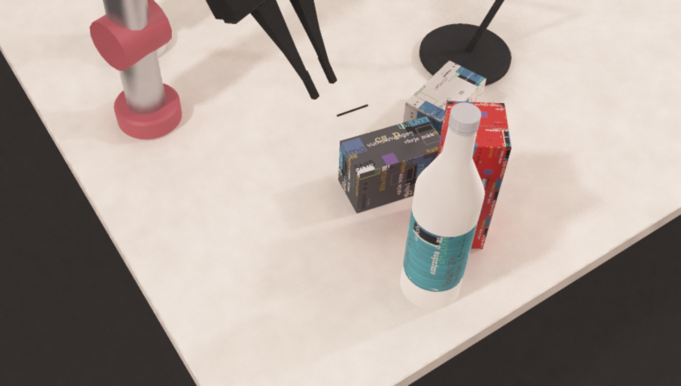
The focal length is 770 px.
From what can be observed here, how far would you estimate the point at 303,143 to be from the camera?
1.14 meters

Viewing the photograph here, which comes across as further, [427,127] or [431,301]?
[427,127]

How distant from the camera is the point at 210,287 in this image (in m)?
0.97

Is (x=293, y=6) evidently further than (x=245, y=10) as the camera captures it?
Yes

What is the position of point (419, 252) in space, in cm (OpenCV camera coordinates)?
(9.1, 6.9, 88.8)

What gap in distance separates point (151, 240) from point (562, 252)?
0.55 metres

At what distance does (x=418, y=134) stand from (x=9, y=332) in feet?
4.30

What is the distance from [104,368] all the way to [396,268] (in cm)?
109.0

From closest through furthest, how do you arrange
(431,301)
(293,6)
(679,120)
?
(293,6) < (431,301) < (679,120)

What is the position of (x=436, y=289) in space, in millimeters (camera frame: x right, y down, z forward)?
(115, 115, 926)

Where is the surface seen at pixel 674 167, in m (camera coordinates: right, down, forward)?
(0.489, -0.037, 1.129)

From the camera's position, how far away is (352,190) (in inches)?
41.02

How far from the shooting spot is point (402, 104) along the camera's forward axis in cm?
120.0

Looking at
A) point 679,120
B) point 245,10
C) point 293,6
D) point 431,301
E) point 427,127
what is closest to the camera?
point 245,10

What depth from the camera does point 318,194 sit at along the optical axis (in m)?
1.08

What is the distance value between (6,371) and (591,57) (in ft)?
4.82

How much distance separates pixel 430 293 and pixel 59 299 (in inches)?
51.58

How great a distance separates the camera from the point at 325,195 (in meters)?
1.08

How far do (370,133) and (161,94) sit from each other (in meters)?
0.32

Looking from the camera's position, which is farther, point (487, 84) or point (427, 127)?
point (487, 84)

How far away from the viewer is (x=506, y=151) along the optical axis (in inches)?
34.62

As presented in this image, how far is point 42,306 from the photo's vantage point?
193.3 cm

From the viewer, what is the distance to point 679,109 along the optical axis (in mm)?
1210
